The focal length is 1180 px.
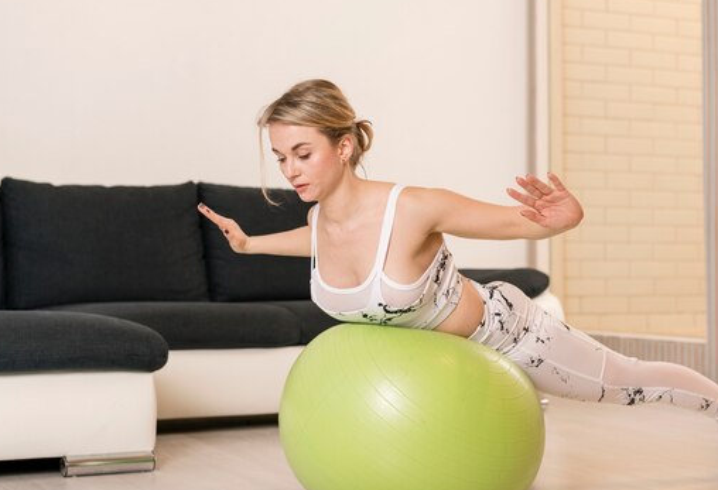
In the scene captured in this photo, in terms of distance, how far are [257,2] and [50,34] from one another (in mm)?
1068

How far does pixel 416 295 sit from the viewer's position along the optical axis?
2.83 m

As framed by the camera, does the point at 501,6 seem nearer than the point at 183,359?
No

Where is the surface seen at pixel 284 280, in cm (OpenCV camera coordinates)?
(-32, 15, 515)

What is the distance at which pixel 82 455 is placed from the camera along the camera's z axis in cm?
345

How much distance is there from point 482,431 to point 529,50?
14.3 feet

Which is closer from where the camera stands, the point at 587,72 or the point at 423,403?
the point at 423,403

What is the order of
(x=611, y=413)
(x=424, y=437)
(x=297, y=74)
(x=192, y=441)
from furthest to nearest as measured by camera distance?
(x=297, y=74) > (x=611, y=413) > (x=192, y=441) > (x=424, y=437)

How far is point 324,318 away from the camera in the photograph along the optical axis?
4.61 metres

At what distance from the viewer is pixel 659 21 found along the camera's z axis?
249 inches

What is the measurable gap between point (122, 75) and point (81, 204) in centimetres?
89

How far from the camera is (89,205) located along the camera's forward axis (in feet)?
16.1

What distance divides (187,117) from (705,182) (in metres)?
2.46

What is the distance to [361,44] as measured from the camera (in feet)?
20.2

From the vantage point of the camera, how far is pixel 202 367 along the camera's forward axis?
14.1 ft

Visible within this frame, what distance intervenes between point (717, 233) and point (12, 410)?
3315 mm

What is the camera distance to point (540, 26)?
664cm

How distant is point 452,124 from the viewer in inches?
254

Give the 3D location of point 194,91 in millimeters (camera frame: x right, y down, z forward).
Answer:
(-796, -745, 5695)

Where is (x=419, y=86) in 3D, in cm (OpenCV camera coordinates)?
(32, -86, 635)

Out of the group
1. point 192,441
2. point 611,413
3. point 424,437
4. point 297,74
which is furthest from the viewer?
point 297,74

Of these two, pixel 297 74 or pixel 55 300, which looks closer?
pixel 55 300

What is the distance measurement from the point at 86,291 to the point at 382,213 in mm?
2242
